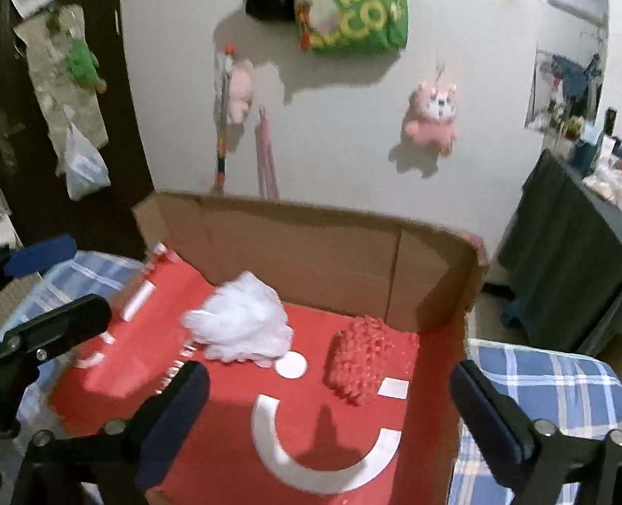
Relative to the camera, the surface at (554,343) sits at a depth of 0.606m.
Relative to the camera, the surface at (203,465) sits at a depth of 0.210m.
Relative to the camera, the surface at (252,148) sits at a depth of 1.252m.
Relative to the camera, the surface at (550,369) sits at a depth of 0.248m.
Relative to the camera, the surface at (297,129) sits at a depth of 1.139m.
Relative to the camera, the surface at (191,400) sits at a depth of 0.090m.
